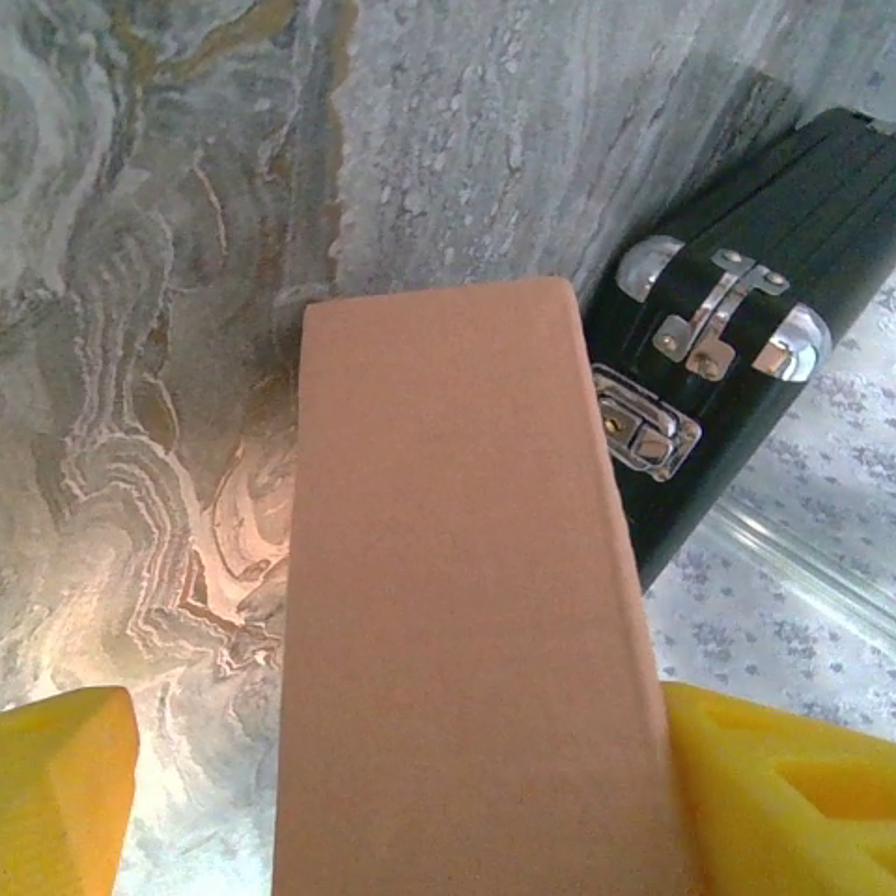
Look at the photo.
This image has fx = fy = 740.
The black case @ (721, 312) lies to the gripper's right.
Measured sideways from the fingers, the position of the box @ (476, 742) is 10 millimeters to the right.
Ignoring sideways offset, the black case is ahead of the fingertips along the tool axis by 133 millimeters.
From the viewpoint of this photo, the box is 75 millimeters away.
